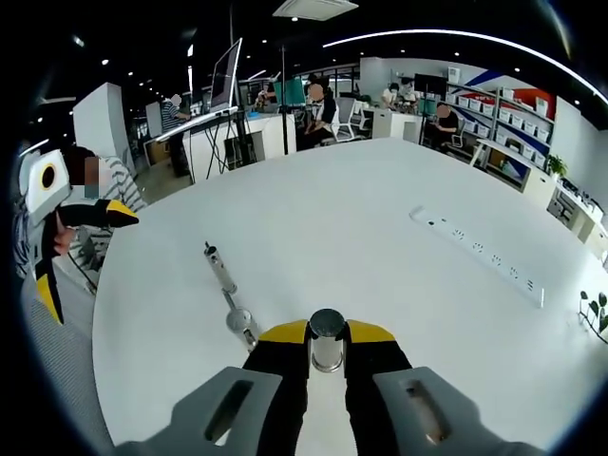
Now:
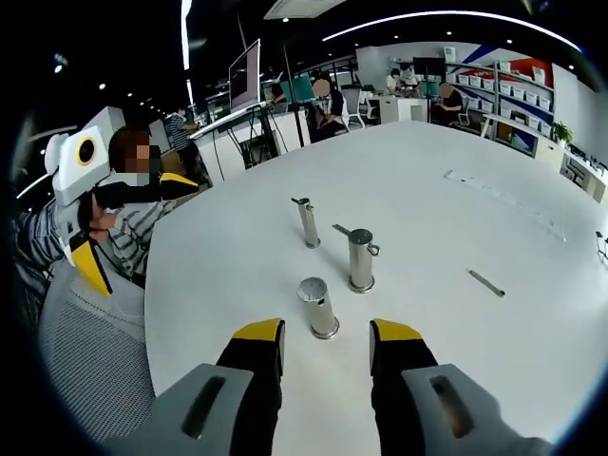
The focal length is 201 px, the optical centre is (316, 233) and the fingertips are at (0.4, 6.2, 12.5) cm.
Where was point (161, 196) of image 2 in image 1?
[108, 223]
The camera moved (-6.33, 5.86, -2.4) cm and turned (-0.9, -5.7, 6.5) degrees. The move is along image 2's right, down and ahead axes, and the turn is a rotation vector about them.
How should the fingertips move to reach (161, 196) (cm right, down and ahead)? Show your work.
In image 1: (108, 223)
Lens distortion: too large to triangulate
Depth by eye ≈ 16.6 cm
Right of the camera ≈ -16.8 cm
Down from the camera ≈ -4.0 cm
Offset = (right, down, depth) - fingertips = (-16.8, -4.0, 16.6) - (0.4, 6.2, 12.5) = (-17.2, -10.2, 4.1) cm
Would the fingertips close on that exact spot? no
